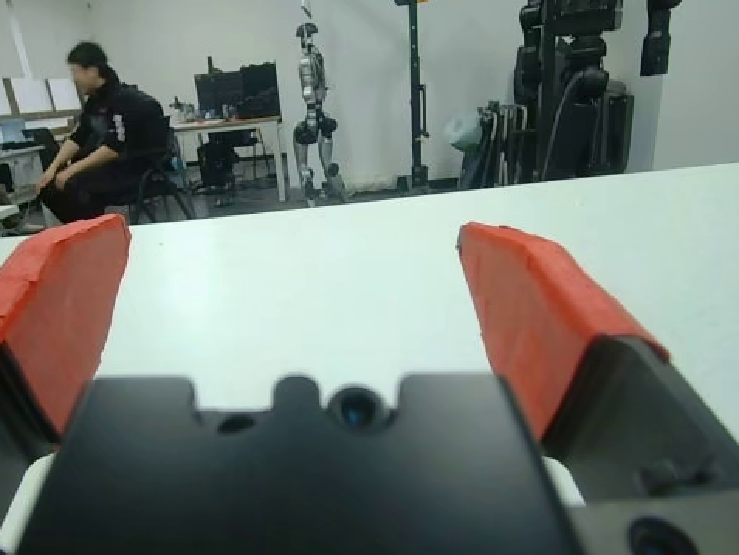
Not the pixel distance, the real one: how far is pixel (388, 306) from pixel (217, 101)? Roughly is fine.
Between pixel (388, 306) and pixel (217, 101), the distance is 357cm.

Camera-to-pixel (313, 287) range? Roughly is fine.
Pixel (313, 287) appears at a camera distance of 43cm.

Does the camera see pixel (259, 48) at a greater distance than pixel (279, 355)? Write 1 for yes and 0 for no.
1

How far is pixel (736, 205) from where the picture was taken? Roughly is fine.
Along the camera's viewing axis, pixel (736, 205) is 58cm out.

